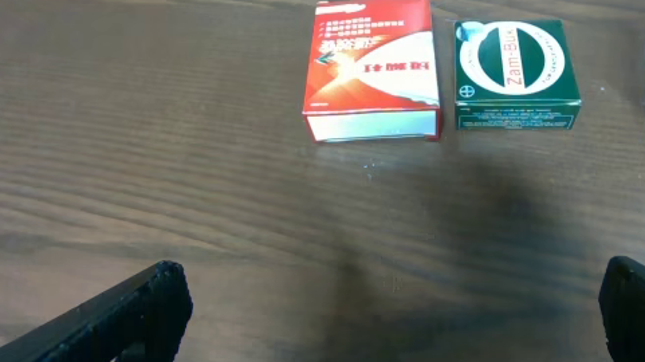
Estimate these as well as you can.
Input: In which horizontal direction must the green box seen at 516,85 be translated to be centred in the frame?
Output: left
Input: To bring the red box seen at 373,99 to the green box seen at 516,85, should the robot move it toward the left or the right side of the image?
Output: right
